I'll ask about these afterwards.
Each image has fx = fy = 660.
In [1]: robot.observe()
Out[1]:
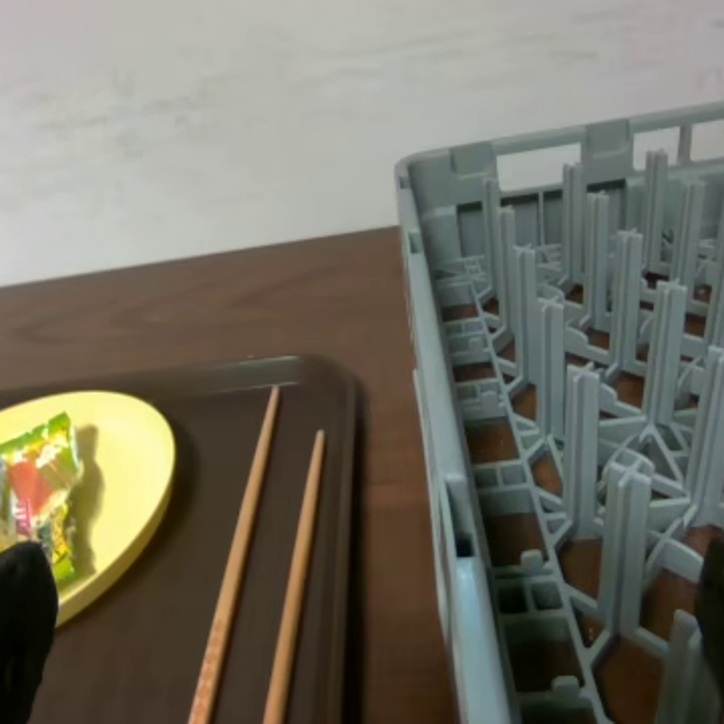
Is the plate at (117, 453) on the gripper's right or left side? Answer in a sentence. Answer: Relative to the gripper, the plate at (117, 453) is on the left.
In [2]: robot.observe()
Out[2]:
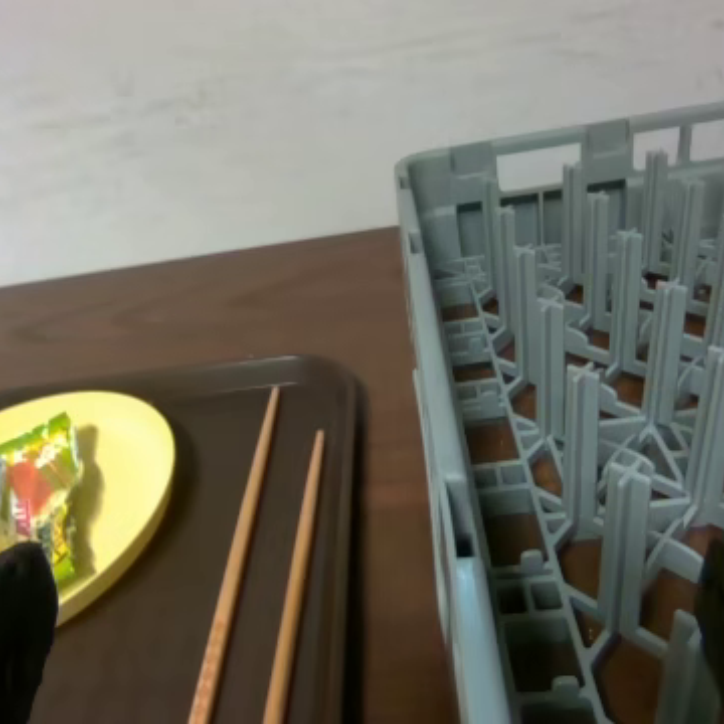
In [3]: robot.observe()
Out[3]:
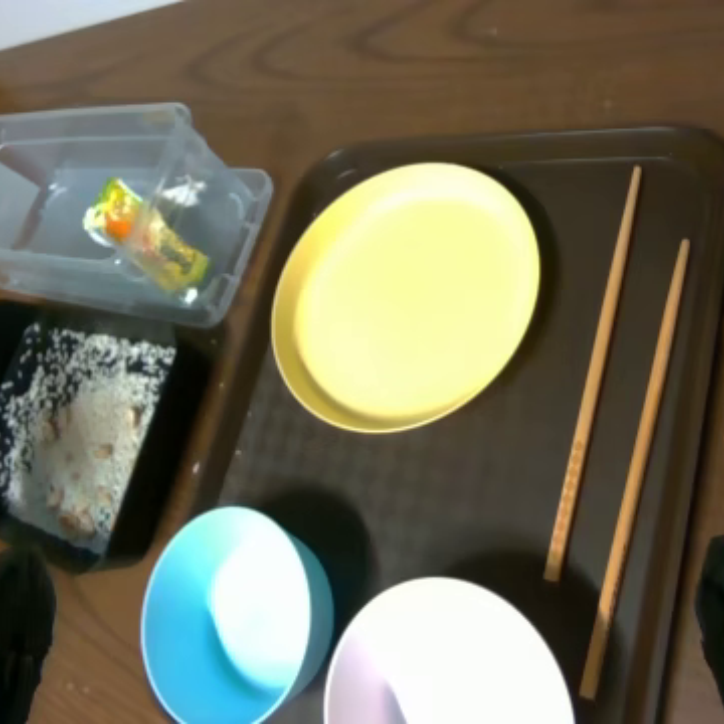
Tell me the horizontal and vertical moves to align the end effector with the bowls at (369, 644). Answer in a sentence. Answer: Depth aside, aligning with the bowls at (369, 644) needs a move of 0.2 cm to the right and 19.6 cm down.
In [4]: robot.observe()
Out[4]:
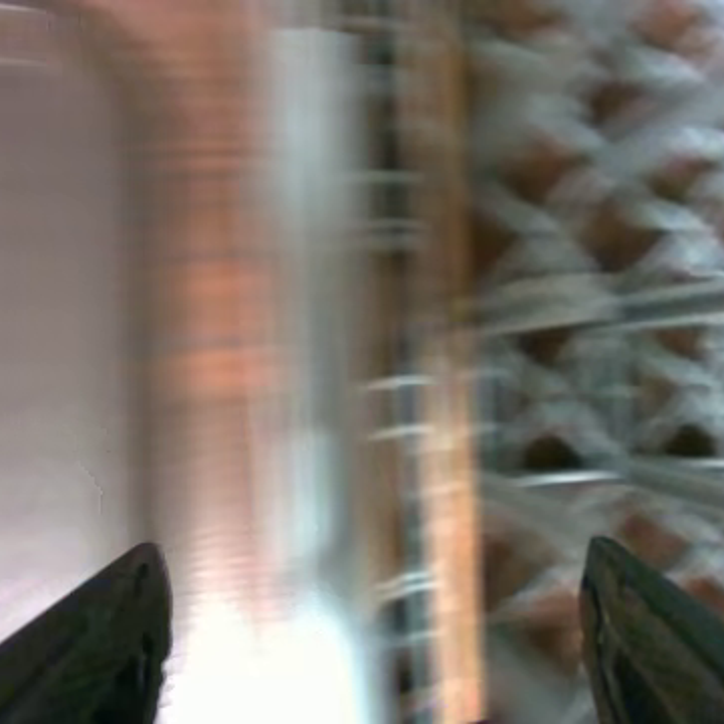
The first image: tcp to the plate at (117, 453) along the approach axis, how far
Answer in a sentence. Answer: Along where the gripper points, the separation between its tips and the plate at (117, 453) is 25.1 cm.
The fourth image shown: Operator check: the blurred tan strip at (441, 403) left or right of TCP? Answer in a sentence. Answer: To bring the tool in line with the blurred tan strip at (441, 403), nudge it right.
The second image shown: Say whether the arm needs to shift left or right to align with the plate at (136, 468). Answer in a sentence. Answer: Measured against the claw, the plate at (136, 468) lies left.
